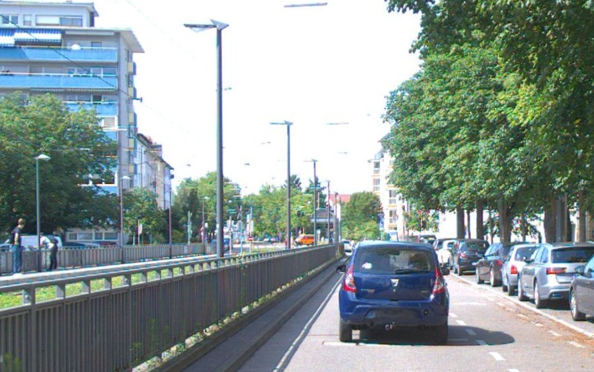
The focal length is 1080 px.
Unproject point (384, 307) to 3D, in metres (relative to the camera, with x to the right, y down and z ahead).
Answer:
(1.27, 1.67, 15.65)

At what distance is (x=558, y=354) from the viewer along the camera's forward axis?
14.7 meters

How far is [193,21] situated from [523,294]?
44.2 feet

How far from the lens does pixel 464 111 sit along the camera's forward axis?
4715 centimetres

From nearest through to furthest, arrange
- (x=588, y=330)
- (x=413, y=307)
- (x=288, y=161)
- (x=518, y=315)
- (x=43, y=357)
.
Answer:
(x=43, y=357) → (x=413, y=307) → (x=588, y=330) → (x=518, y=315) → (x=288, y=161)

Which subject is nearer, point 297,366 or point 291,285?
point 297,366

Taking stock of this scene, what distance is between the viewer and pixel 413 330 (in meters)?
16.0

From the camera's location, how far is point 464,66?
42300 millimetres

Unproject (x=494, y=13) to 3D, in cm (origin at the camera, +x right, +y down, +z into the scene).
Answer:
(307, -258, 1680)

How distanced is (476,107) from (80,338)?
33.8 metres

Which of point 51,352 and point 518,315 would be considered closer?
point 51,352

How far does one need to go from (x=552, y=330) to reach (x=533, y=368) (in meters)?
6.06

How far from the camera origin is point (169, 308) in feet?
39.0

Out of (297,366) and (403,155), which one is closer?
(297,366)

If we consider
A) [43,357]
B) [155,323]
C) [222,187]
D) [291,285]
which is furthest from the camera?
[291,285]

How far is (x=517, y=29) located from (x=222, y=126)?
5.95m

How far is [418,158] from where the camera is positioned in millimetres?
65717

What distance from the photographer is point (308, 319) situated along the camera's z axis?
68.1 ft

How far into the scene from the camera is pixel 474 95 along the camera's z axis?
40998 mm

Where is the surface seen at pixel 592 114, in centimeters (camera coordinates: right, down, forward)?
(553, -129, 1989)

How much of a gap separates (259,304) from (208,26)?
228 inches

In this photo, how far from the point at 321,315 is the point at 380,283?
612 cm

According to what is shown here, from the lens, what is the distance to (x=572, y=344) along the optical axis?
1639 cm
